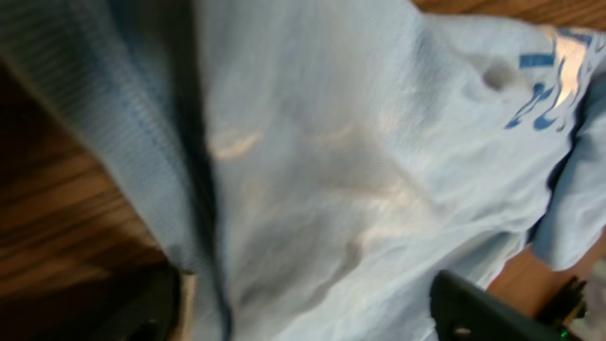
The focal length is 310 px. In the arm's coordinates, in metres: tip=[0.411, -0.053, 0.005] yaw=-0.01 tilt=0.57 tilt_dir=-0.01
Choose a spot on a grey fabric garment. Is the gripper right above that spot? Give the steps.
Grey fabric garment: at (388, 112)
Where the gripper would land: (295, 273)
Gap right in the picture: about 0.030 m
Gap up in the picture: about 0.048 m
Picture right, in the arm's axes = (cos(yaw), sin(yaw)) = (cos(-0.01), sin(-0.01)) = (1.000, -0.010)
Picture up, in the arm's axes = (-sin(yaw), cos(yaw)) = (0.010, 1.000)
Move = gap right * picture right + gap up * picture up = 0.030 * (1.000, -0.010) + 0.048 * (0.010, 1.000) = (0.030, 0.048) m
Target = tip + move = (0.411, -0.053) + (0.030, 0.048) = (0.441, -0.005) m
Length of the move = sqrt(0.030^2 + 0.048^2) = 0.057 m
Lined up (within 0.02 m)? 0.057 >= 0.02, so no
